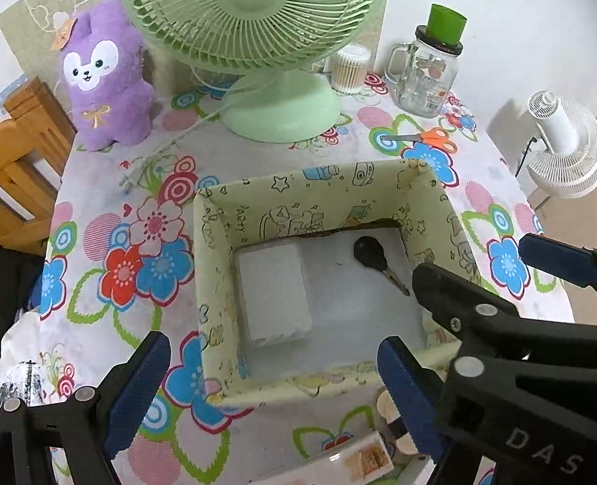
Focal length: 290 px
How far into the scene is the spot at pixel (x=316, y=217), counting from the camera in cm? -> Approximately 25.2 centimetres.
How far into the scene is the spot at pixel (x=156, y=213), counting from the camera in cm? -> Approximately 30.2 centimetres.
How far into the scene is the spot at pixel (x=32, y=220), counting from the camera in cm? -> Approximately 48.4 centimetres.
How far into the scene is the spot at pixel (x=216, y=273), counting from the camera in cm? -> Approximately 19.0 centimetres.
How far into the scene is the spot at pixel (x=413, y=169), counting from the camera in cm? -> Approximately 22.2 centimetres.
